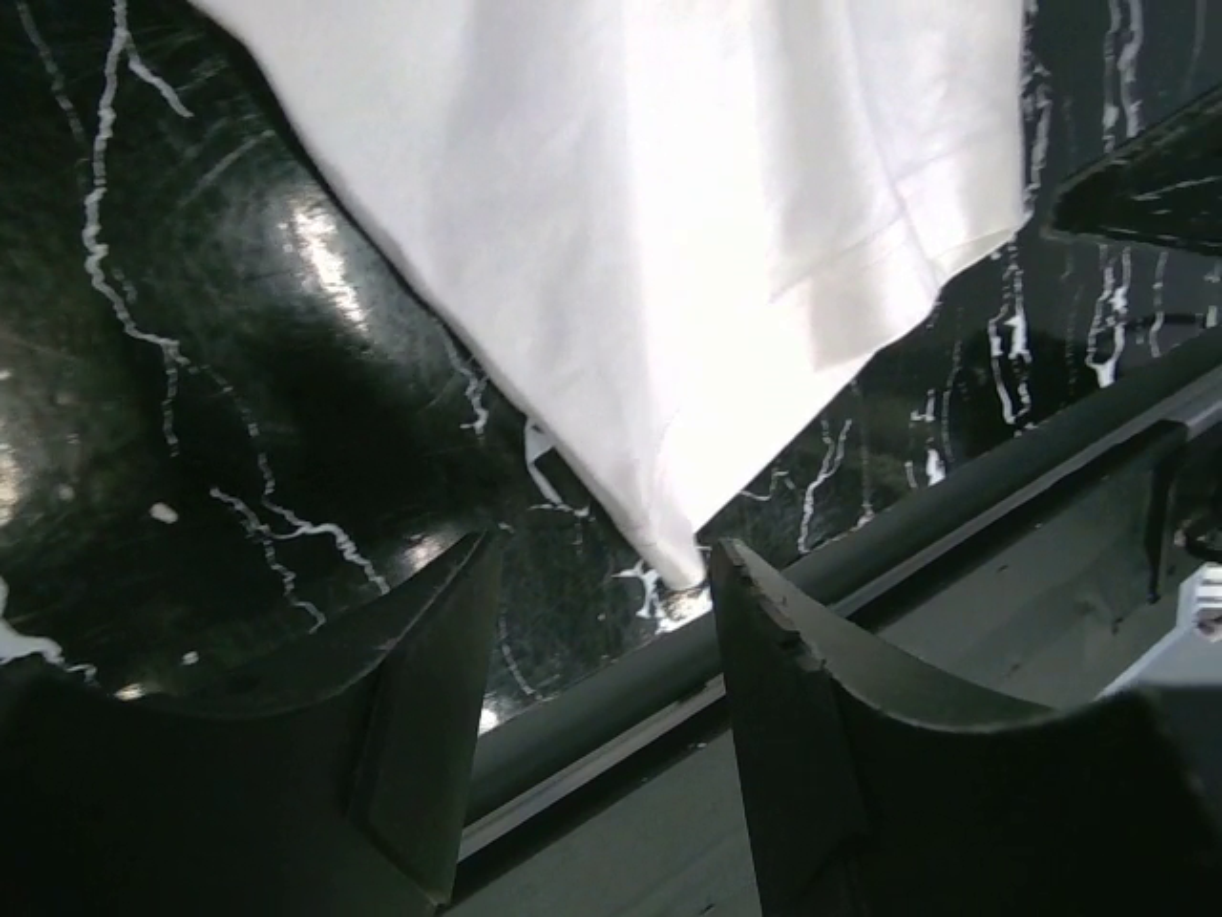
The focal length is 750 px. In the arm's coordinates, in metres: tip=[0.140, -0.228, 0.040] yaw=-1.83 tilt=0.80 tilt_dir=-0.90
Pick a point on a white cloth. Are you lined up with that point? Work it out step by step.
White cloth: pixel (673, 209)
Where the gripper would land, going straight down: (533, 518)
Offset right in the image: about 0.032 m
Offset up in the image: about 0.071 m
Image right, in the arm's axes = (cos(yaw), sin(yaw)) = (cos(-1.83), sin(-1.83)) = (-0.256, -0.967)
Image up, in the arm's axes = (-sin(yaw), cos(yaw)) = (0.967, -0.256)
Move = offset right * image right + offset up * image up = 0.032 * (-0.256, -0.967) + 0.071 * (0.967, -0.256) = (0.060, -0.049) m
New position = tip + move = (0.140, -0.228) + (0.060, -0.049) = (0.200, -0.277) m
Length of the move = sqrt(0.060^2 + (-0.049)^2) = 0.077 m
Lined up (within 0.02 m)? 0.077 >= 0.02, so no
